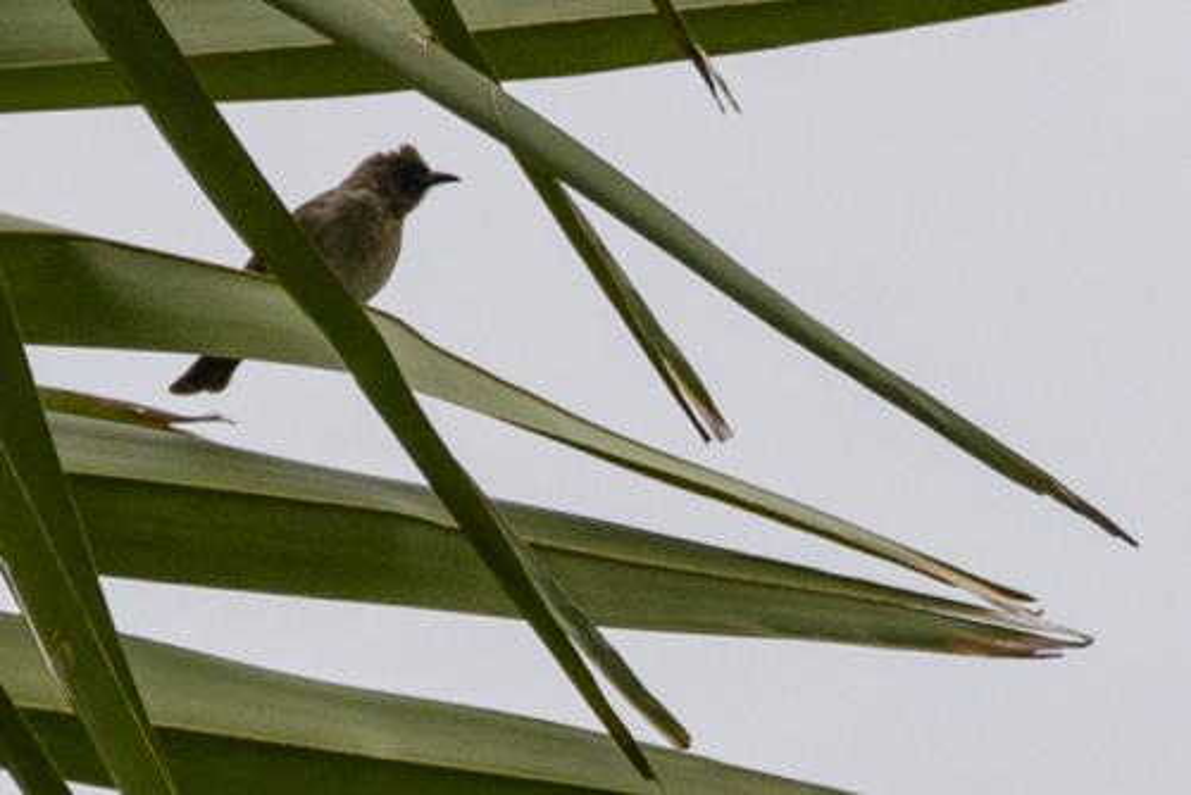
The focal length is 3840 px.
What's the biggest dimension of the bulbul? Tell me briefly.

I'd say 0.6 ft.

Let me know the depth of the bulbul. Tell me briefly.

Approximately 6.6 ft.

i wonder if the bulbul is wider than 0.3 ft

No.

